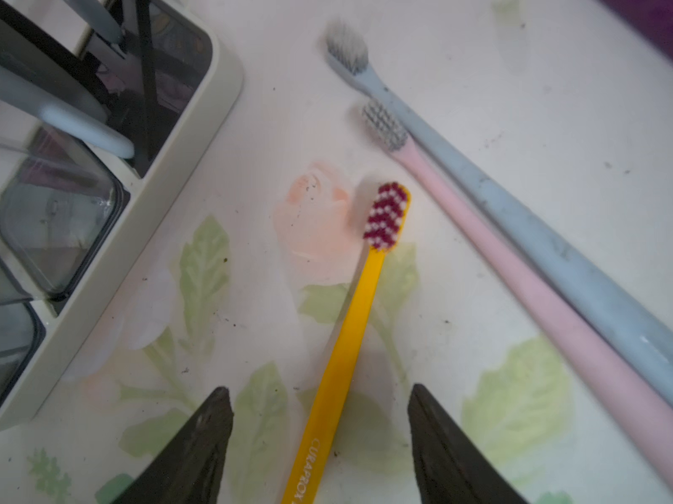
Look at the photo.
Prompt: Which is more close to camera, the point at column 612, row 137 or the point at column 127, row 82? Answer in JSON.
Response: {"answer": "point at column 612, row 137"}

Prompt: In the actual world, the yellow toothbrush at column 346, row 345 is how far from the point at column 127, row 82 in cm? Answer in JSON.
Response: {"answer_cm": 15.1}

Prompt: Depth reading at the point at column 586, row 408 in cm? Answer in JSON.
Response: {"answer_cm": 10.1}

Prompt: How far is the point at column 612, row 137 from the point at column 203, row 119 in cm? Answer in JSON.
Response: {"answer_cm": 15.8}

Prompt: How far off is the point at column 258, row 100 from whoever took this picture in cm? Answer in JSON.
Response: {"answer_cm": 13.1}

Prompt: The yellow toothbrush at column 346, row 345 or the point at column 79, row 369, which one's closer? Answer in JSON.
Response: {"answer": "yellow toothbrush at column 346, row 345"}

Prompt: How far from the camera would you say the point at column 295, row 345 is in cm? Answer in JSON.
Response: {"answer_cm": 12.3}

